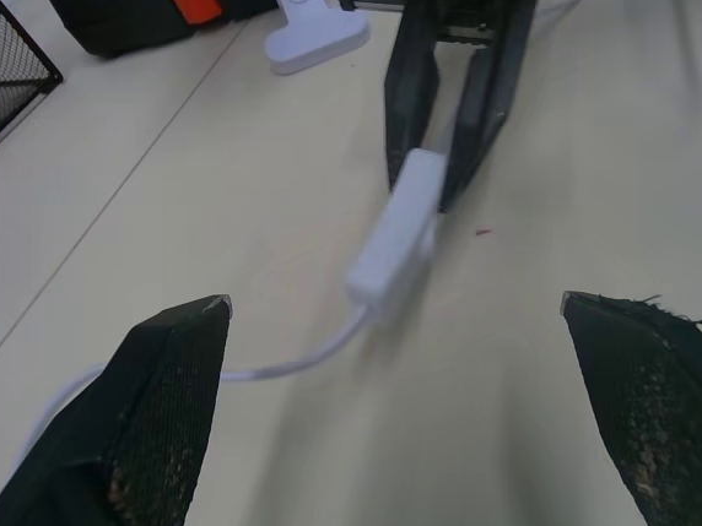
Tell me the distance from the viewpoint to the switch at pixel (395, 223). Report lengths in metres. Leave out the unit.
Answer:
0.135
The surface at (214, 98) — depth in metres? Leave out the unit.
Answer:
0.354
Does the surface at (468, 484) fall at a range of less than 0.26 m from the camera?
Answer:
Yes
Can you see whether the surface at (262, 503) or the surface at (85, 59) is farther from the camera?
Answer:
surface at (85, 59)
How far away does the surface at (383, 515) sit from the point where this was shot in metres? Leave out the unit.
Answer:
0.155
i need the depth for the surface at (493, 42)
Report lengths in metres. Leave out the unit.
Answer:
0.152
